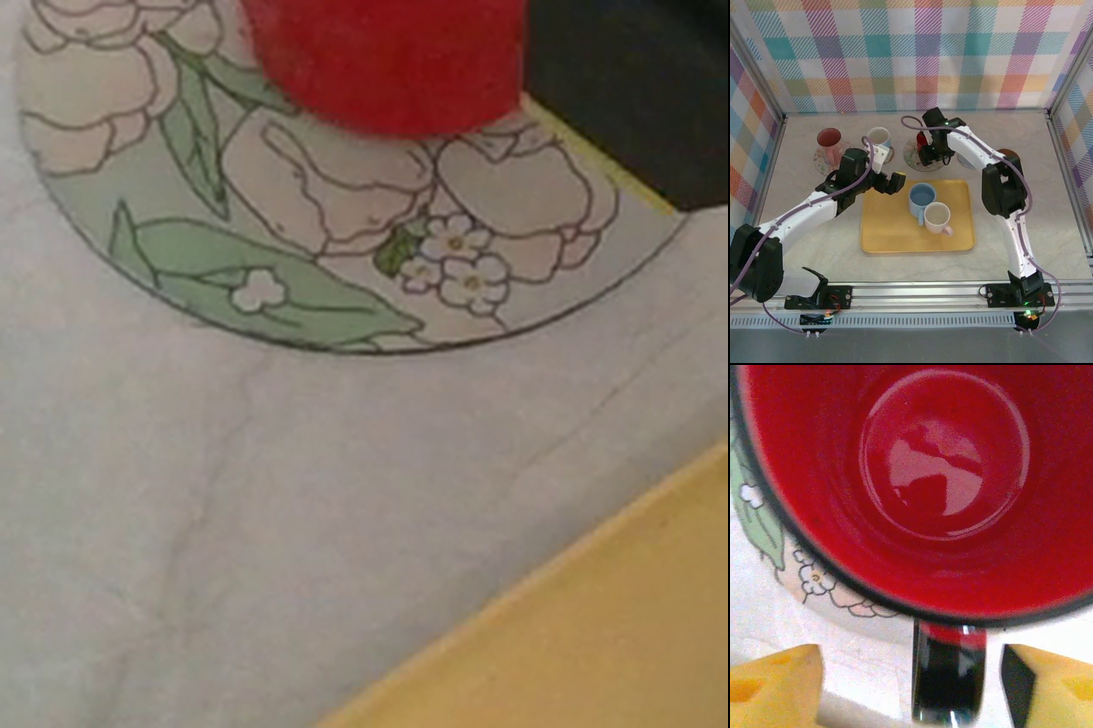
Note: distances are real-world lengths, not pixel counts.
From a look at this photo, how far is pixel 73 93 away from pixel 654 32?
17.2 centimetres

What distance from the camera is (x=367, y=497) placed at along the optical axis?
11.04 inches

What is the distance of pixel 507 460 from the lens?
285mm

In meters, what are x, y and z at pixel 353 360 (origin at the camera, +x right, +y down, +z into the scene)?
(-0.002, -0.001, 0.296)

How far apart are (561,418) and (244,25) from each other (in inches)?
5.22

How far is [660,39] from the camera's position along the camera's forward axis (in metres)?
0.20

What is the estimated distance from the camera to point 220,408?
0.29m

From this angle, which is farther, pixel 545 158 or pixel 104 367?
pixel 545 158

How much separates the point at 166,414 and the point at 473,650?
8.3 cm

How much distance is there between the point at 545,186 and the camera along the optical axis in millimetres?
317

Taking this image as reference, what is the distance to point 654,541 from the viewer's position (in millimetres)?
270

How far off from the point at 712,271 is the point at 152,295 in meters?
0.13

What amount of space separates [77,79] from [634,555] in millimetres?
175

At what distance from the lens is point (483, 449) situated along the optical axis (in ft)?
0.94

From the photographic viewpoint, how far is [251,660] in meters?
0.26

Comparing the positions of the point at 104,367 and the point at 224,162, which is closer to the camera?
the point at 104,367

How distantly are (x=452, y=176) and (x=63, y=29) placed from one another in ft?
0.35

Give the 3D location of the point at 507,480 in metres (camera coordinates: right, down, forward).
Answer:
(0.031, 0.024, 0.282)

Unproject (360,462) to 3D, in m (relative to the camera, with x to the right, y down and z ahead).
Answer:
(0.000, 0.020, 0.284)

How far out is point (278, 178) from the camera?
31.7 cm
